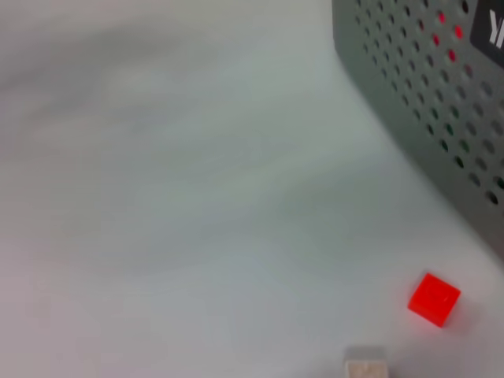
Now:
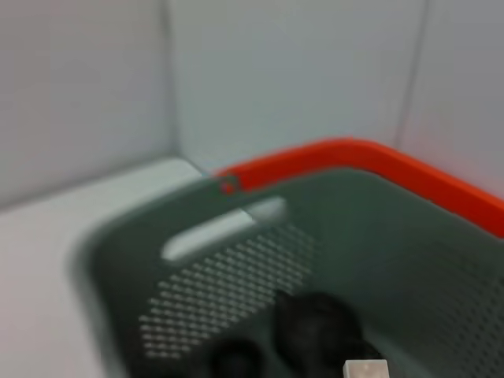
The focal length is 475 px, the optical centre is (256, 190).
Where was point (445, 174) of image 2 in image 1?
out of view
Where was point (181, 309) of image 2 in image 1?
out of view
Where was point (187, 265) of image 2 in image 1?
out of view
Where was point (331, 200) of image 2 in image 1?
out of view
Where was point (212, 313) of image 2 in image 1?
out of view
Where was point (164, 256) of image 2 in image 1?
out of view
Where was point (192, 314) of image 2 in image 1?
out of view
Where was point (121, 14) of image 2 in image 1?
out of view
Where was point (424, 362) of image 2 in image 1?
out of view
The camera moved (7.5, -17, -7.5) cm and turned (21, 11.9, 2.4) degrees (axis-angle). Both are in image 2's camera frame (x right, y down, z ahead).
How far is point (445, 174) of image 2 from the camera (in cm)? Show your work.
Match in image 1: out of view, so can't triangulate
Estimated depth ≈ 34.7 cm
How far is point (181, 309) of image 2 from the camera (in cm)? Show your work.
Match in image 1: out of view, so can't triangulate
Estimated depth ≈ 39.0 cm
